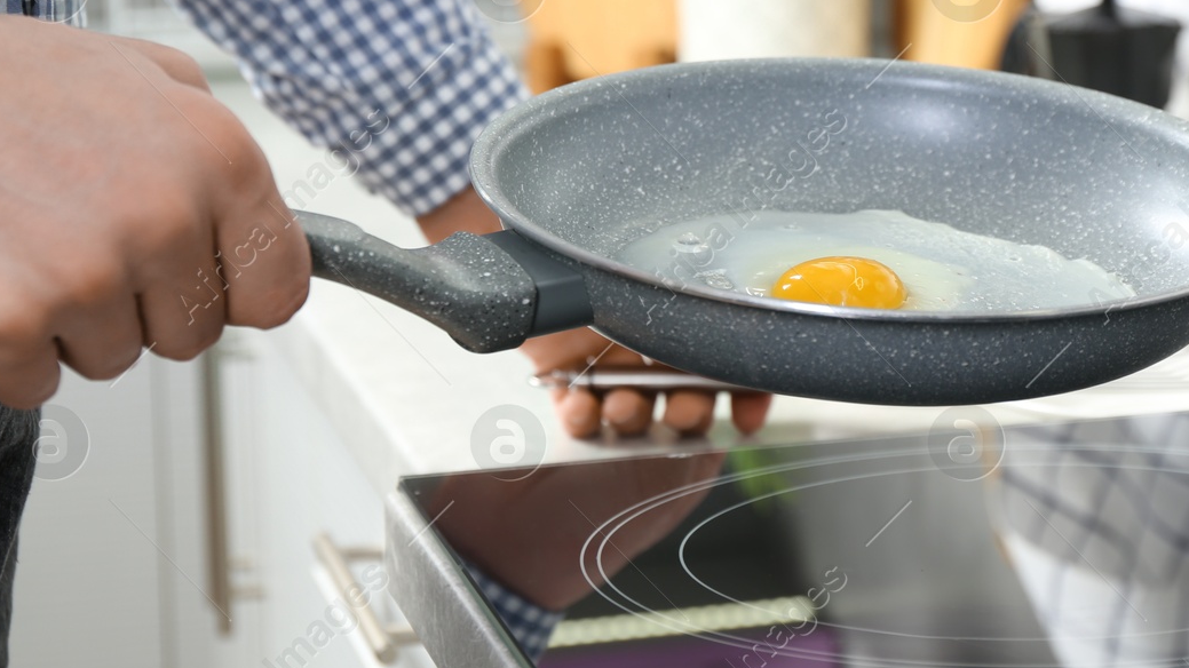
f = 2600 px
- real length of the fried egg at <866, 262>: 0.163 metres
- closest to lens, the black container with lid or the fried egg at <866, 262>: the fried egg
- closer to viewer the frying pan at <834, 161> vs the white flower pot: the frying pan
